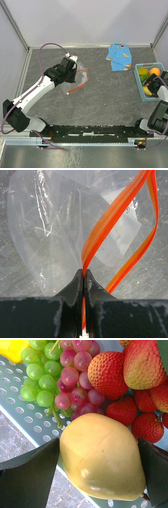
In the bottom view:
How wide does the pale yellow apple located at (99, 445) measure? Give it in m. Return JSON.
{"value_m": 0.070}
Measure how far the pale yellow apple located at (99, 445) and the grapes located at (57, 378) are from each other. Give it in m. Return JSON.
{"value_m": 0.097}
